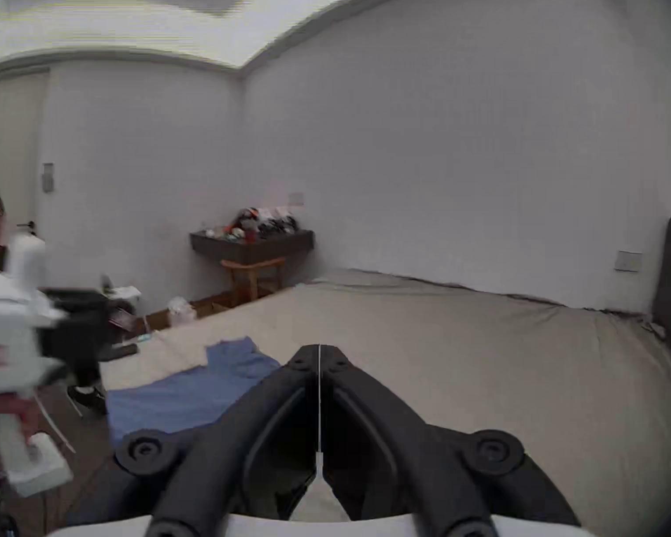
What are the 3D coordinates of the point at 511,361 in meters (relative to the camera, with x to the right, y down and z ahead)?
(0.563, 0.307, 0.646)

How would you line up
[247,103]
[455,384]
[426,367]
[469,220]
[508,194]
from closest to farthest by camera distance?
[455,384] < [426,367] < [508,194] < [469,220] < [247,103]

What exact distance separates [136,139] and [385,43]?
2.02 metres

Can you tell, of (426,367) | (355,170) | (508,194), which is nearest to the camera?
(426,367)

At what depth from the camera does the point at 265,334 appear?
3.011 ft

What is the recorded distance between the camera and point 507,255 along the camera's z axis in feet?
3.59

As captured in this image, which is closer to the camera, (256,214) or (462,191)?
(462,191)

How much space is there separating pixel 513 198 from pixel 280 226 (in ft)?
5.13

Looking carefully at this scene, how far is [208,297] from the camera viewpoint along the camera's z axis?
2.23 m

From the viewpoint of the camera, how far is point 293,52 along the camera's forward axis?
1563 mm

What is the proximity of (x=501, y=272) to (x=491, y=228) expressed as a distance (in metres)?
0.24

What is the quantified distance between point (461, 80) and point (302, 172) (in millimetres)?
1299

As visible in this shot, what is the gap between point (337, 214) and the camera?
1718 mm

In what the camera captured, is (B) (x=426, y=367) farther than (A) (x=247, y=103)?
No

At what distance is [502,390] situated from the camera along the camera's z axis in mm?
539

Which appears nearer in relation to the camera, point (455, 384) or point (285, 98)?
point (455, 384)

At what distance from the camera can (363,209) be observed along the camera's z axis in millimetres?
1578

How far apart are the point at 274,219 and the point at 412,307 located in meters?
1.23

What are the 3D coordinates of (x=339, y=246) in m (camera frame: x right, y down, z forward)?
(0.031, -0.156, 1.782)

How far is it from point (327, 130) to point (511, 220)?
131.6 cm

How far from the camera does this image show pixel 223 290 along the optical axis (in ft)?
7.66

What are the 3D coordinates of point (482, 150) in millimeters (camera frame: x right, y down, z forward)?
(758, -572, 1035)

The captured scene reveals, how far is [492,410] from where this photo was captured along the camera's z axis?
1.584ft
